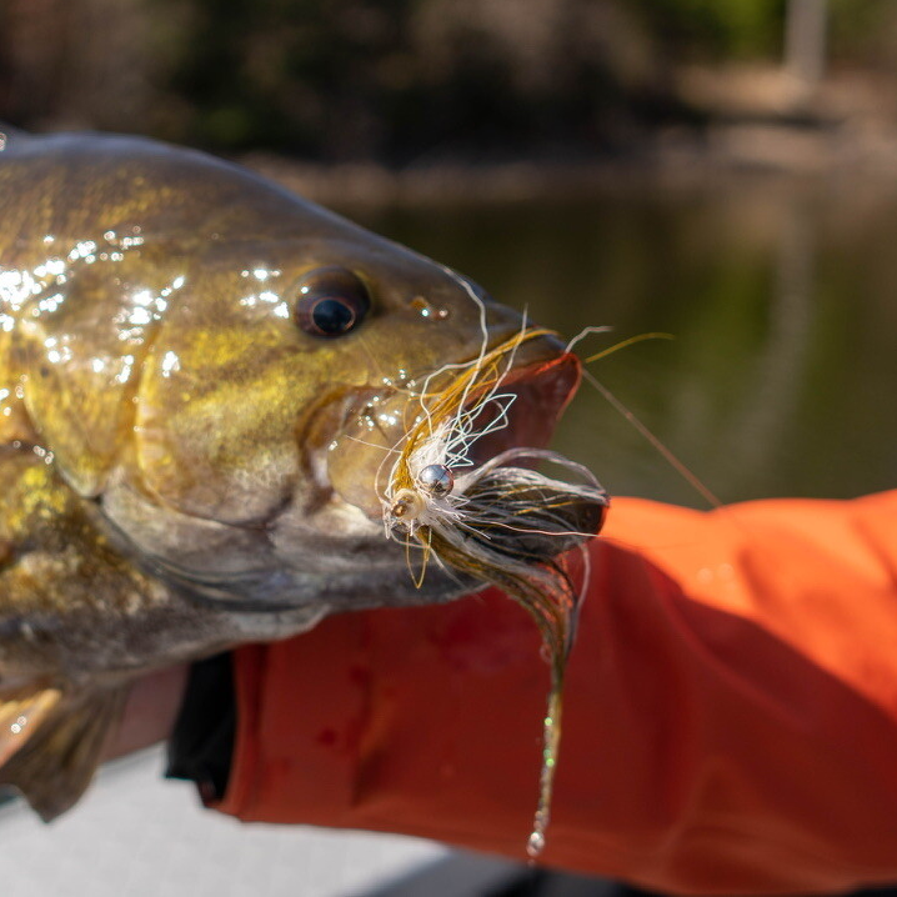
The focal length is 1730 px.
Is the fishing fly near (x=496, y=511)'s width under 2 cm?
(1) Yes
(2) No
2
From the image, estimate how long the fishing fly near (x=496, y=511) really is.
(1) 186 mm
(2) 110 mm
2
